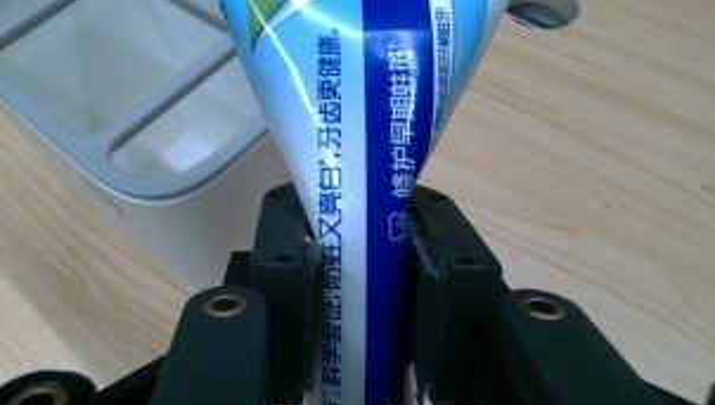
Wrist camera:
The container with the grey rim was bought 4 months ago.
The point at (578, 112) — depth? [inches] I'd say 12 inches.
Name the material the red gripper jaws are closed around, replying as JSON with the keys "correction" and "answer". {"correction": "The gripper jaws are black, not red.", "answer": "a glossy, flexible tube, likely plastic or laminate"}
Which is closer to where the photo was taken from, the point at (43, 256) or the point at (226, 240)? Going with the point at (226, 240).
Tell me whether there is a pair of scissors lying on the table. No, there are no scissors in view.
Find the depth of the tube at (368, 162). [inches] Close to 3 inches.
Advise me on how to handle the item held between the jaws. Grip gently; avoid squeezing out the contents.
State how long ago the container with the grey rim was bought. The container with the grey rim was bought 4 months ago.
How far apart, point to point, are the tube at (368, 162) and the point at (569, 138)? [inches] Close to 10 inches.
